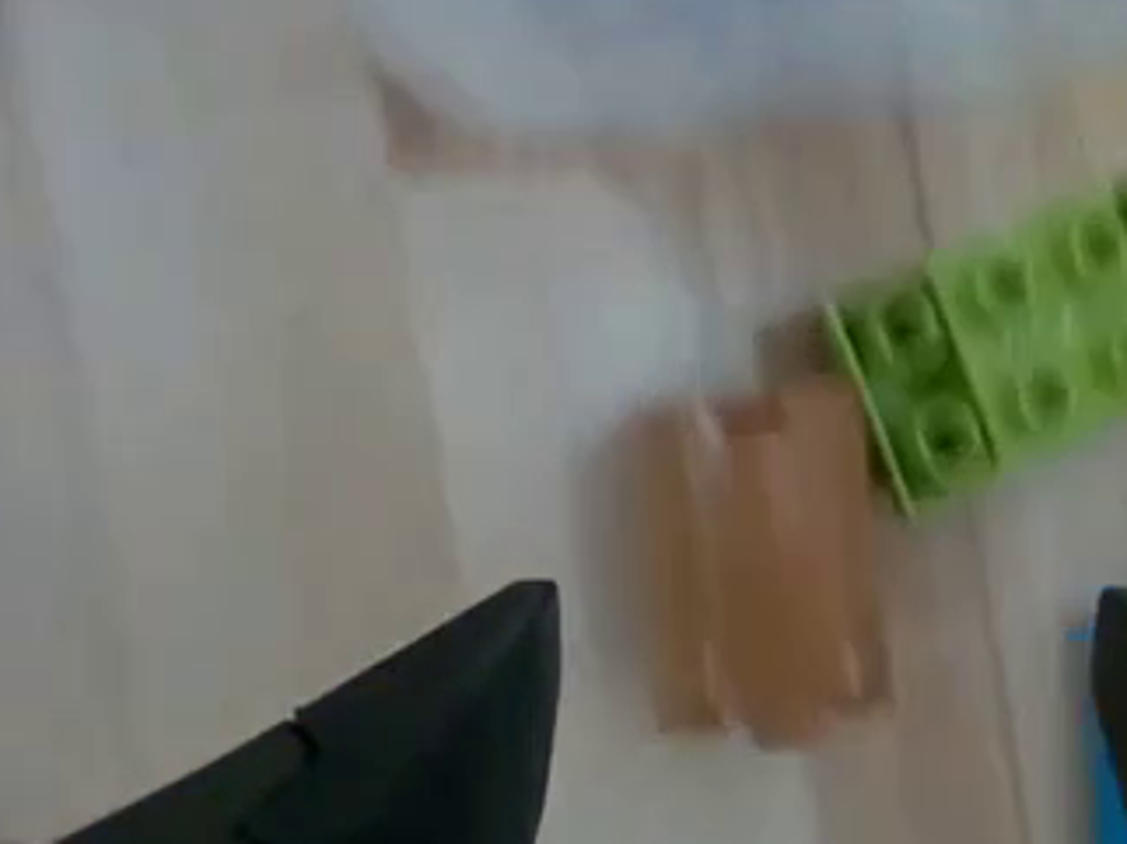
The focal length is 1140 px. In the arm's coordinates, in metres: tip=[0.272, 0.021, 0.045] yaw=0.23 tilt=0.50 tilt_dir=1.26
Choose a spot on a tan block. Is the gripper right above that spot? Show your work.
Tan block: at (761, 562)
Spot straight below the gripper: (738, 603)
Gap right in the picture ≈ 0.002 m
Gap up in the picture ≈ 0.006 m
Picture right, in the arm's axes = (cos(yaw), sin(yaw)) = (cos(0.23), sin(0.23)) = (0.974, 0.228)
Picture up, in the arm's axes = (-sin(yaw), cos(yaw)) = (-0.228, 0.974)
Move = gap right × picture right + gap up × picture up = 0.002 × (0.974, 0.228) + 0.006 × (-0.228, 0.974) = (0.001, 0.006) m
Target = tip + move = (0.272, 0.021) + (0.001, 0.006) = (0.273, 0.027) m
Length of the move = √(0.001² + 0.006²) = 0.006 m
Lined up (within 0.02 m)? 0.006 < 0.02, so yes
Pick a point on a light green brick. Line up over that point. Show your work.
Light green brick: at (1041, 330)
Spot straight below the gripper: (738, 603)
Gap right in the picture ≈ 0.047 m
Gap up in the picture ≈ 0.037 m
Picture right, in the arm's axes = (cos(yaw), sin(yaw)) = (cos(0.23), sin(0.23)) = (0.974, 0.228)
Picture up, in the arm's axes = (-sin(yaw), cos(yaw)) = (-0.228, 0.974)
Move = gap right × picture right + gap up × picture up = 0.047 × (0.974, 0.228) + 0.037 × (-0.228, 0.974) = (0.037, 0.047) m
Target = tip + move = (0.272, 0.021) + (0.037, 0.047) = (0.309, 0.068) m
Length of the move = √(0.037² + 0.047²) = 0.060 m
Lined up already (within 0.02 m)? 0.060 ≥ 0.02, so no
